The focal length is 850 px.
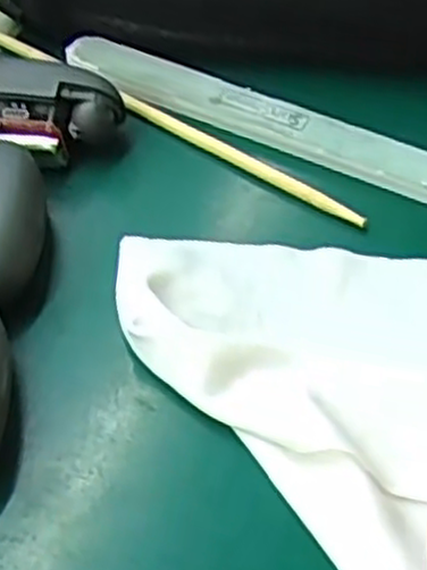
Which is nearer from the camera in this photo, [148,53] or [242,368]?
[242,368]

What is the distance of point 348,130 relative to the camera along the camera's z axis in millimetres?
329

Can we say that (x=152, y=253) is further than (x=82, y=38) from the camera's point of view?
No

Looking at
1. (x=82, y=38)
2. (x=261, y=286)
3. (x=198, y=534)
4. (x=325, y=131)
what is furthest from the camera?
(x=82, y=38)

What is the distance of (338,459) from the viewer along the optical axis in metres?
0.234

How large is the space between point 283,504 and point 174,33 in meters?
0.211

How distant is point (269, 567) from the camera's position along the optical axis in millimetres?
223

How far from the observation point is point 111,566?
0.742 ft

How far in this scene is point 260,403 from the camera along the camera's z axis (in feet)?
0.823

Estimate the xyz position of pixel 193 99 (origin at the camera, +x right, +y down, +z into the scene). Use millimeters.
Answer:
(-7, -72, 345)

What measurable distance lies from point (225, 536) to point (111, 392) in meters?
0.060

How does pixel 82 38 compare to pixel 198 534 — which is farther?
pixel 82 38

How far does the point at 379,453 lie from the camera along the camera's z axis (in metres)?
0.242

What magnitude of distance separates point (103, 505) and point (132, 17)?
0.685ft

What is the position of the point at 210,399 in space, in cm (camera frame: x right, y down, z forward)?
(-0.1, 3.4, 25.4)

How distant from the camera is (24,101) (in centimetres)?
32.1

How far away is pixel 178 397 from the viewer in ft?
0.850

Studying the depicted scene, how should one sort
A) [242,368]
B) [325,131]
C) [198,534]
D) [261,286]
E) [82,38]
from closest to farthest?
[198,534]
[242,368]
[261,286]
[325,131]
[82,38]

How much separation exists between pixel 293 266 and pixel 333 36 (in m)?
0.109

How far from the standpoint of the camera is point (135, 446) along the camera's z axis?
25.1 cm

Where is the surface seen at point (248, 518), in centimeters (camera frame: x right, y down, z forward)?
(1.0, 6.6, 23.4)

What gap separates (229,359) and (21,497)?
7.3 centimetres

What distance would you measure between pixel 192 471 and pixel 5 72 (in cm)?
17.1
